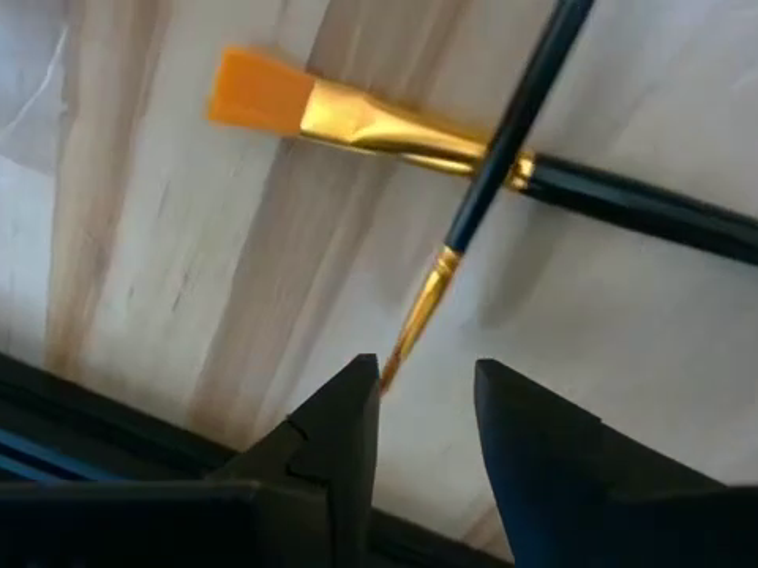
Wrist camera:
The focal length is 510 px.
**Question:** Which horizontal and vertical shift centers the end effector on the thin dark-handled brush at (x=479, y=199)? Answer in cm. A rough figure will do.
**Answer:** Approximately 1 centimetre to the right and 4 centimetres up.

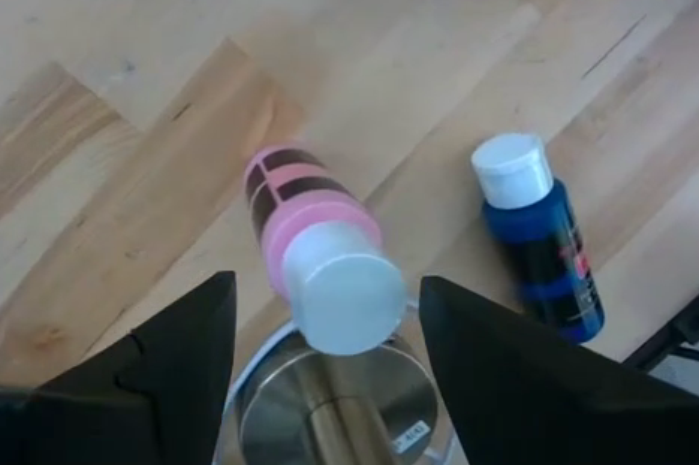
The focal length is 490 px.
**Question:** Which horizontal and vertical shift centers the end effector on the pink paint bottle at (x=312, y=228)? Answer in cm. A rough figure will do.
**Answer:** Approximately 0 centimetres to the left and 1 centimetre up.

